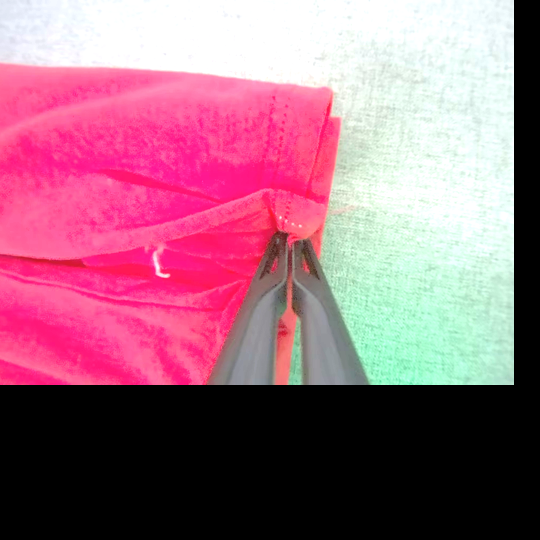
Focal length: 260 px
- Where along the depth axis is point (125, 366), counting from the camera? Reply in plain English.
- I'd say 10.1 cm.
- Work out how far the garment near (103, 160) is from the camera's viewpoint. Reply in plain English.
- That's 10.6 cm.
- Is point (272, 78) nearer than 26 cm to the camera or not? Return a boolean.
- true
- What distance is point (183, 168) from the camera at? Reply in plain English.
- That's 9.9 cm.
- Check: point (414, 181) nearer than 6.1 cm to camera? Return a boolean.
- false
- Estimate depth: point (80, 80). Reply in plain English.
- About 11.2 cm.
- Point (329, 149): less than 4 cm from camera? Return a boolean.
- false
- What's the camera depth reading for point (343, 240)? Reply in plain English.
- Looks like 9.7 cm.
